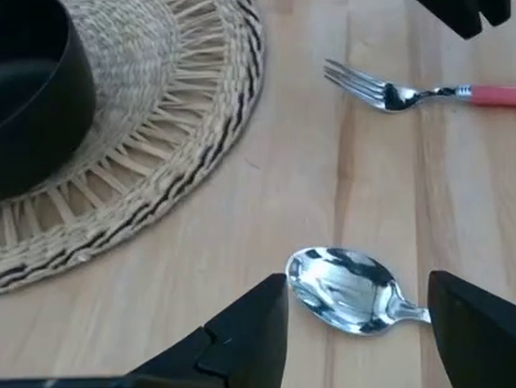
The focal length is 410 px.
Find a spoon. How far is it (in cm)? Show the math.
Pixel: (343, 285)
Edges: (296, 253), (395, 323)
Size in pixels = sqrt((395 - 296)^2 + (323 - 253)^2) = 121 px
Real size: about 6.1 cm
Depth = focal length * real size / size in pixels = 410 * 6.1 / 121 = 20.7 cm
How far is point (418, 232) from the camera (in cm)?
23.7
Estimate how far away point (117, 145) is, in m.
0.28
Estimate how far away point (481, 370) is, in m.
0.08
